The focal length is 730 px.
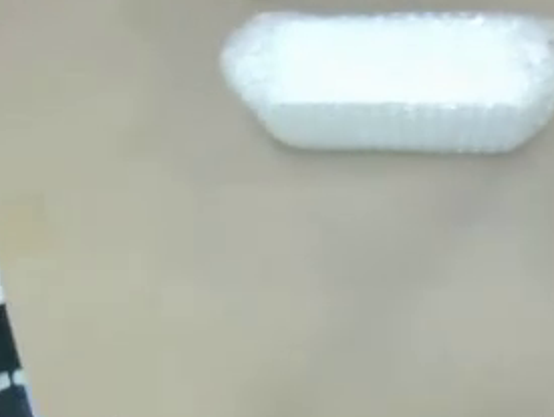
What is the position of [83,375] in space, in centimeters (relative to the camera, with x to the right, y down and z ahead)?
(-11.8, 10.1, 42.6)

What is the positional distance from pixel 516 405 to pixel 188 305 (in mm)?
196

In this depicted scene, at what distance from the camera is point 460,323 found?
15.33 inches

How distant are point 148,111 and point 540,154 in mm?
245

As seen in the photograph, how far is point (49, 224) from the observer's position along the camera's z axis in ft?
1.499

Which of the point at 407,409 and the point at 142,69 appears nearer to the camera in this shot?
the point at 407,409

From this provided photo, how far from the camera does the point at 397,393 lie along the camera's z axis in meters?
0.387

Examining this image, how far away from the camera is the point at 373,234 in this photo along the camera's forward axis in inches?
16.21

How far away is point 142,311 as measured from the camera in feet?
1.406

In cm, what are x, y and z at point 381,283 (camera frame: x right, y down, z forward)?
(5.9, 4.2, 40.4)

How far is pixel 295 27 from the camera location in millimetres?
365

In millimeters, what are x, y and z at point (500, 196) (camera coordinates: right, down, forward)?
(127, -7, 402)

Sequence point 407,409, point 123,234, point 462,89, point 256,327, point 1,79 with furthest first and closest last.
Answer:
point 1,79 > point 123,234 > point 256,327 > point 407,409 > point 462,89

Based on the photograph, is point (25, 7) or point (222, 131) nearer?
point (222, 131)

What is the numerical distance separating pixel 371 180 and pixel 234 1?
0.155m

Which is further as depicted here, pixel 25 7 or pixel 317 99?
pixel 25 7

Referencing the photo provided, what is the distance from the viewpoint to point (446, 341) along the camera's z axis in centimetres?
38.8

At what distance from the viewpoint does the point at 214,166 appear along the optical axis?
443mm

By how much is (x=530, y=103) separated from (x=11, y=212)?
0.331m

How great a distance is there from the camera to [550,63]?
33.8cm

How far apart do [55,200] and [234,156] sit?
0.403ft

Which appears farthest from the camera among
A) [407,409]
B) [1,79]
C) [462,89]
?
[1,79]

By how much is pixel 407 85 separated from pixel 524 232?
116 millimetres
